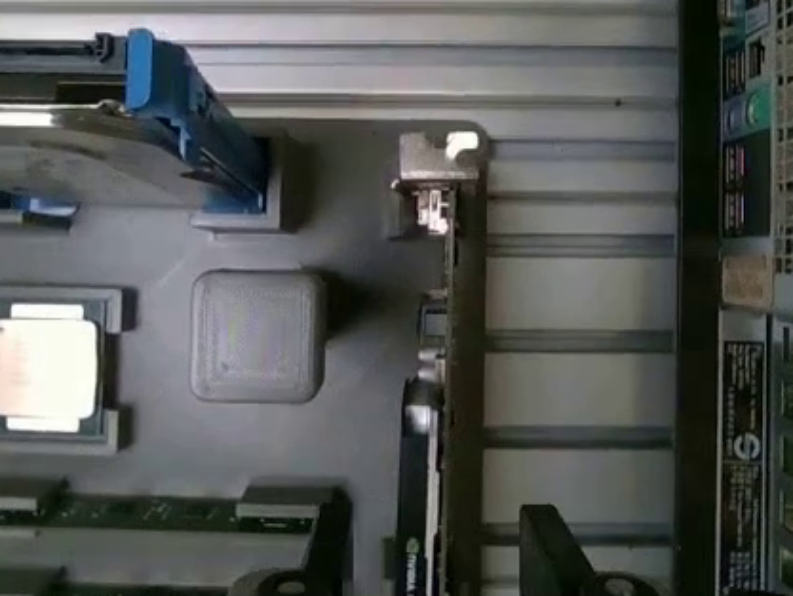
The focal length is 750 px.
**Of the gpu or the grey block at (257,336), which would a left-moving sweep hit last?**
The grey block.

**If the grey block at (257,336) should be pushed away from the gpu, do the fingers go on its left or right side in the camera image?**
Right.

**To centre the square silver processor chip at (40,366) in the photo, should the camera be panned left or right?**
Left.

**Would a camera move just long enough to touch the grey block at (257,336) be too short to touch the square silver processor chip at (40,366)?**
Yes.

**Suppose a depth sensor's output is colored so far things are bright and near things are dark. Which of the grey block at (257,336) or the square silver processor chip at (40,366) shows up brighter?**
The square silver processor chip.

